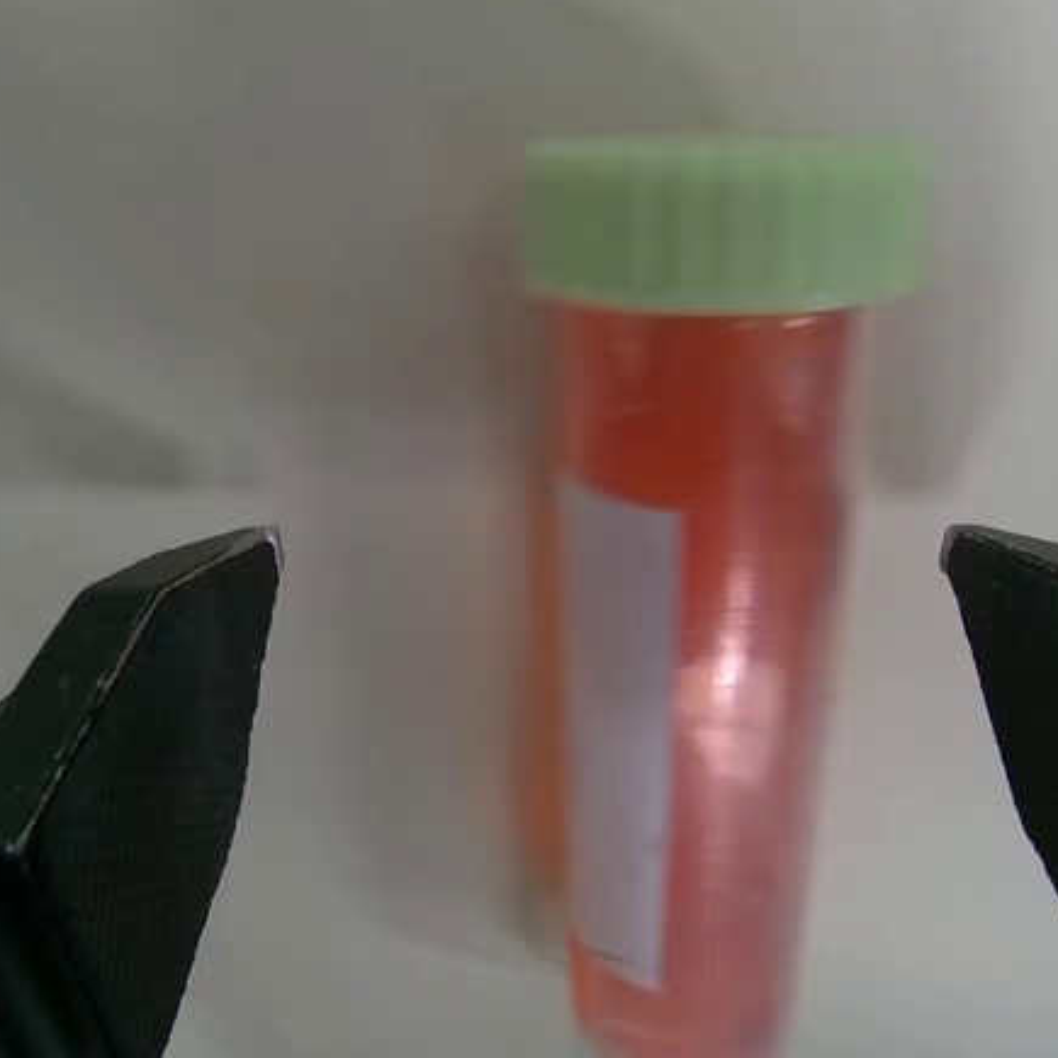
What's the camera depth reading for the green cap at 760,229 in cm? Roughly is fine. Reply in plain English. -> 8 centimeters or so.
